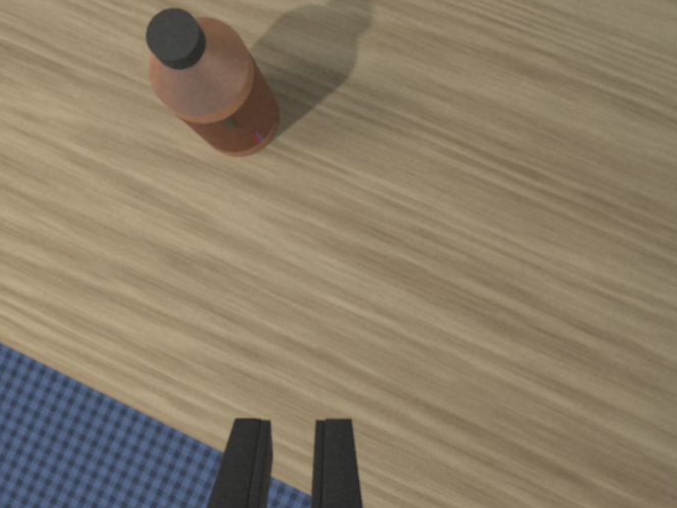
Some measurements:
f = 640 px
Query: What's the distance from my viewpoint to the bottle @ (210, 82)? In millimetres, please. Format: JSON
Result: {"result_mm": 378}
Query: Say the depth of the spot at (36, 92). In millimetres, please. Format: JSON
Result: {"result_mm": 518}
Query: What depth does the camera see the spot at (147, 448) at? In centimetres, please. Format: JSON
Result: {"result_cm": 110.1}
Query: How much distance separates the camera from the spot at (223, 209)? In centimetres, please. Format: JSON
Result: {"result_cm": 49.4}
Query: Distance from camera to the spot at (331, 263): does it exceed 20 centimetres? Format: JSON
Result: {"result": true}
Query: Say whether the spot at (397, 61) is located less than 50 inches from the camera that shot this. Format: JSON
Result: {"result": true}
